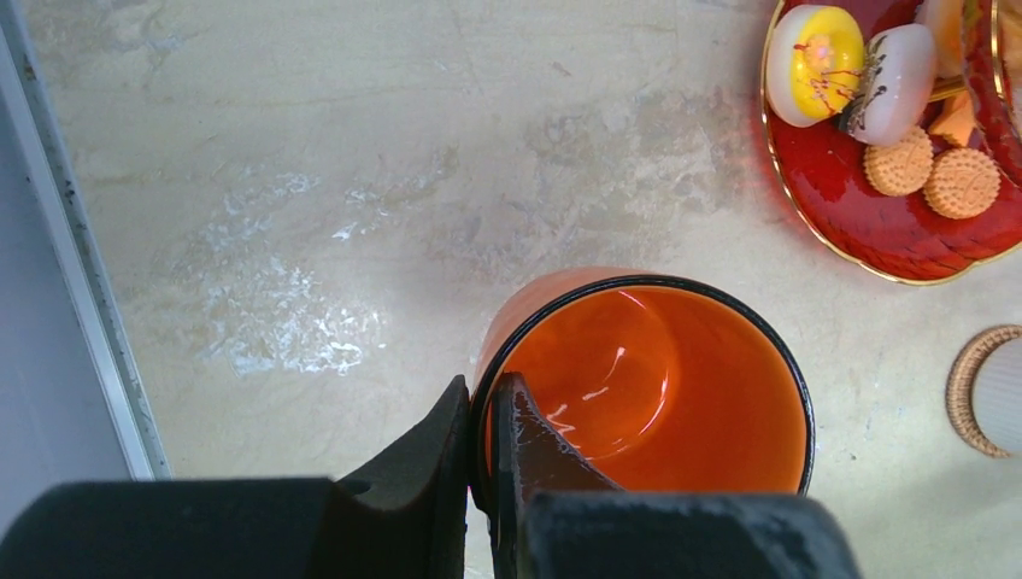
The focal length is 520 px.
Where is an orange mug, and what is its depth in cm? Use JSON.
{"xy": [658, 368], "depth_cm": 18.1}
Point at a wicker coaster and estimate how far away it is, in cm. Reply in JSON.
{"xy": [998, 334], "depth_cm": 37.6}
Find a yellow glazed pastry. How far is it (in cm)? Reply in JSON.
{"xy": [817, 47], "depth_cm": 28.9}
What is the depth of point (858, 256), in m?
0.33
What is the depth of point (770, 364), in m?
0.14
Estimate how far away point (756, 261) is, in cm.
34.7
